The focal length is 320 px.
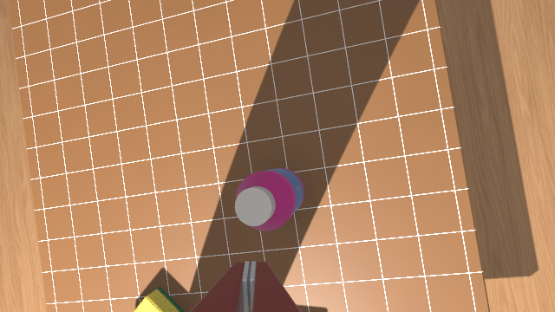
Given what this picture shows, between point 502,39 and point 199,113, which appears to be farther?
point 502,39

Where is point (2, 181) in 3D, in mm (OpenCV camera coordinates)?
(-1047, 97, 1210)

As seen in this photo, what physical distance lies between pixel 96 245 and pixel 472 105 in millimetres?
938

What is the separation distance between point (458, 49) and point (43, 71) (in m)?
0.956

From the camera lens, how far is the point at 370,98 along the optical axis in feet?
1.119

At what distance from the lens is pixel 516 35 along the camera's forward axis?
858 millimetres

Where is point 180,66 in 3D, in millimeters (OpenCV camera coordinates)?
(-117, -109, 387)

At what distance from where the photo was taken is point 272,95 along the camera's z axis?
14.29 inches

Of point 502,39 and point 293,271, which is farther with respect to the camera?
point 502,39

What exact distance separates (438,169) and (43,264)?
19.93 inches

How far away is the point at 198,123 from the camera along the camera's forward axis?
1.252 ft

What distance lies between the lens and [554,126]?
839mm

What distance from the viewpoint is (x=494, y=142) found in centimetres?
86.8

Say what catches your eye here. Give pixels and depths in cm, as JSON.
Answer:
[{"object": "bottle", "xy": [269, 198], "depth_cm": 24.5}]

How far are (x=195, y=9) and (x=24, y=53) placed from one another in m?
0.254

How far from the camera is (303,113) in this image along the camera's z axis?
1.167ft

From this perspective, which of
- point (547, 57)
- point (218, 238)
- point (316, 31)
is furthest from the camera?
point (547, 57)

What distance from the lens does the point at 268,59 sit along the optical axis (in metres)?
0.364
